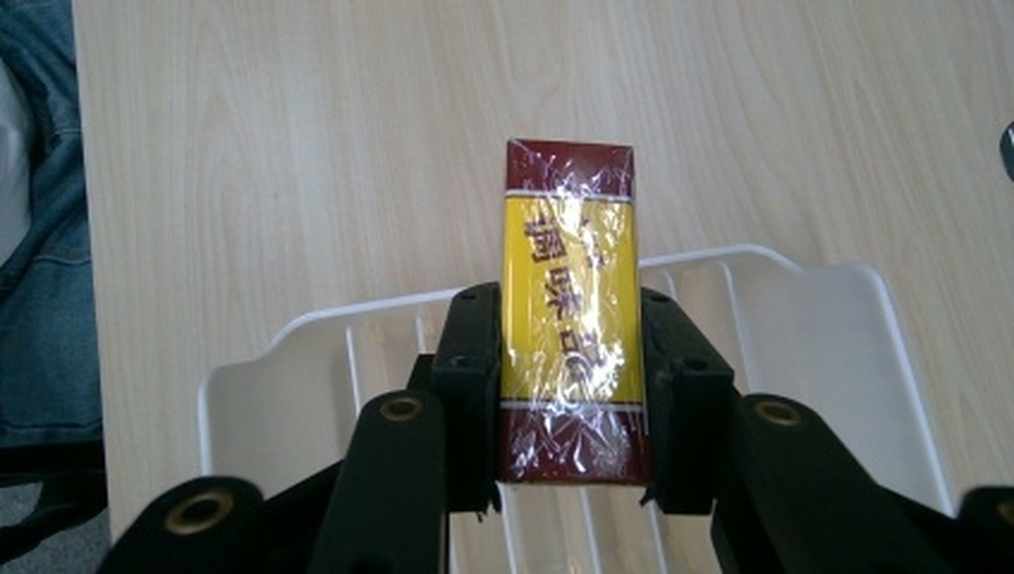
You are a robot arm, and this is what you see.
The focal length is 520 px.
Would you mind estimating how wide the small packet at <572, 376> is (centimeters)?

2.3 centimeters

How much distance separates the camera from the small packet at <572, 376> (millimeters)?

86 millimeters

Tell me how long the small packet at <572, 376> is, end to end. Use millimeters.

59 millimeters

